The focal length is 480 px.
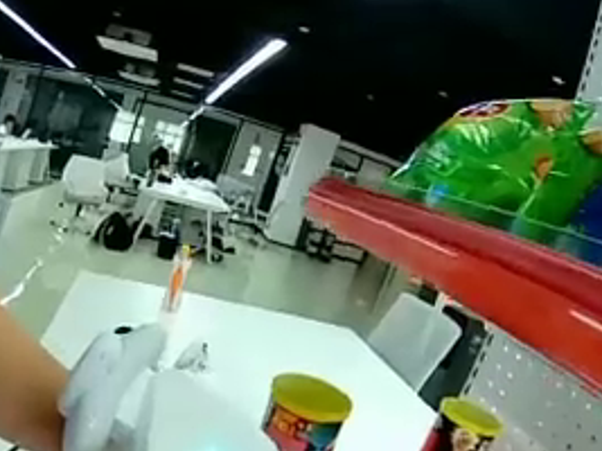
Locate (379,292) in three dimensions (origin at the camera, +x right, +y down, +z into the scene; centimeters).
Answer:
(106.3, 88.5, 629.7)

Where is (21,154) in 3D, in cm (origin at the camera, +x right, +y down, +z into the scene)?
(-388.6, -120.1, 584.1)

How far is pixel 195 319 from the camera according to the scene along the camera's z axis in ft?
5.166

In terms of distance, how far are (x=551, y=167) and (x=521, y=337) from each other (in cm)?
27.2

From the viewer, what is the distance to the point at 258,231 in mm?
7183

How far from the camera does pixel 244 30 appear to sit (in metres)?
4.564

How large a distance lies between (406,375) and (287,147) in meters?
5.854

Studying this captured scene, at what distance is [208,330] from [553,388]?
1.219 meters

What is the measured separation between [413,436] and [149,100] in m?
6.738

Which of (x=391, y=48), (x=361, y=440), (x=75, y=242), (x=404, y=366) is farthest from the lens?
(x=75, y=242)

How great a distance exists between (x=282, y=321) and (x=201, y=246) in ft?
14.021

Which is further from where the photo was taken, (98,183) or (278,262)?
(278,262)

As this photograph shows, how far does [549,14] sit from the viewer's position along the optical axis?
2.334 metres

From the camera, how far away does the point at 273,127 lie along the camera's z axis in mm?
7307

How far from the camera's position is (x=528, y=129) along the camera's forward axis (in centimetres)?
36.3

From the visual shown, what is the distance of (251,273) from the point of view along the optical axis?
5.825 m

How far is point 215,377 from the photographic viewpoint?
117.0 centimetres

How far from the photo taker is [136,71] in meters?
6.691

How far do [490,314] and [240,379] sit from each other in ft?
3.665

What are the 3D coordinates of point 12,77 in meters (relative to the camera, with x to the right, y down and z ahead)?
(-4.582, -2.644, 6.429)

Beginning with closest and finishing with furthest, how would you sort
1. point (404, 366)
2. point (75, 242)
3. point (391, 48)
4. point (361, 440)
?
1. point (361, 440)
2. point (404, 366)
3. point (391, 48)
4. point (75, 242)

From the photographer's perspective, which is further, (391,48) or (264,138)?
(264,138)
